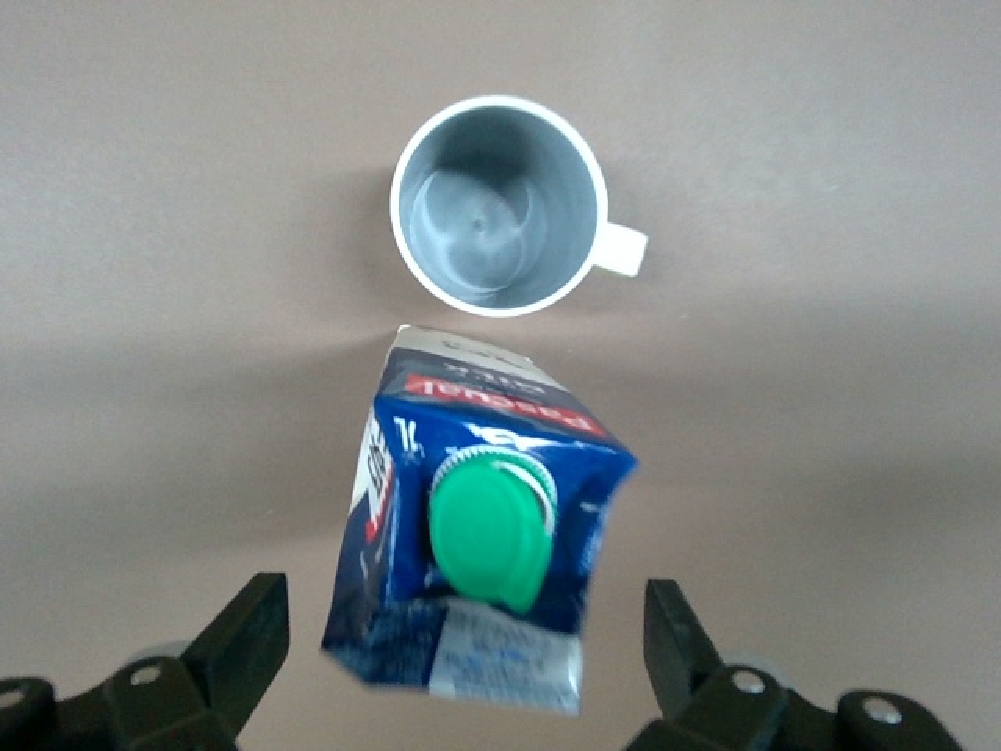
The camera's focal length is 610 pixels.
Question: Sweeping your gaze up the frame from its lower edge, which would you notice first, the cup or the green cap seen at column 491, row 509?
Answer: the green cap

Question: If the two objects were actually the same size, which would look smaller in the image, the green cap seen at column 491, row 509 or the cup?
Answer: the cup

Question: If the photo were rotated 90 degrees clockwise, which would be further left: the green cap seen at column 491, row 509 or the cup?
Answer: the green cap

